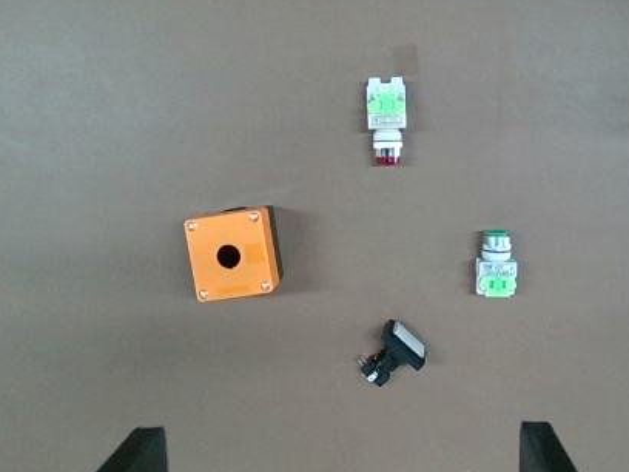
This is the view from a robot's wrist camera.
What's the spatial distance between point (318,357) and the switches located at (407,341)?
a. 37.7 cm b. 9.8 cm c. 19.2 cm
b. 9.8 cm
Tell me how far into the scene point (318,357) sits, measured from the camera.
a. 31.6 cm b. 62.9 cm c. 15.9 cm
b. 62.9 cm
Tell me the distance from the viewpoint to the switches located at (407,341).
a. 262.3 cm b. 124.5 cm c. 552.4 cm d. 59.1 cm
d. 59.1 cm
